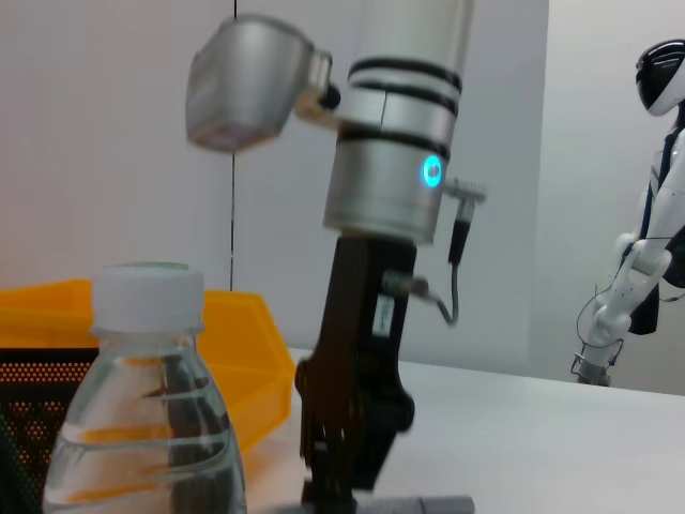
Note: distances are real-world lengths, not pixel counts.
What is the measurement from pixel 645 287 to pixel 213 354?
1477 mm

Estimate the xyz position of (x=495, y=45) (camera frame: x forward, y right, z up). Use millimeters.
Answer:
(770, 187, 251)

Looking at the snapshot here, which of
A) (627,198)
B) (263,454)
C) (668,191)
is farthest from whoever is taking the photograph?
(627,198)

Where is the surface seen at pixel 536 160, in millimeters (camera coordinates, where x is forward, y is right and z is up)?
(766, 235, 116)

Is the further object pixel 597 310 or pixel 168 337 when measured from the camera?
pixel 597 310

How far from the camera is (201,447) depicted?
188 millimetres

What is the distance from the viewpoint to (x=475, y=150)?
2.578 ft

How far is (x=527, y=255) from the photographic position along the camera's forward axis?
776 mm

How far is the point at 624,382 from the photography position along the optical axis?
7.591 ft

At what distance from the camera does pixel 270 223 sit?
2.881 feet

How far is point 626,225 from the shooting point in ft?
7.313

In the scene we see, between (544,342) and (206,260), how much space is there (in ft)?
5.821

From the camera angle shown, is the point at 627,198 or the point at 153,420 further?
the point at 627,198

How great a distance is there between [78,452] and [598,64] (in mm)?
2372

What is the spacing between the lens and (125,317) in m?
0.184

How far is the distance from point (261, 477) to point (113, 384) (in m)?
0.305

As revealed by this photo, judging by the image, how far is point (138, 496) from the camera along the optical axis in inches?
6.98
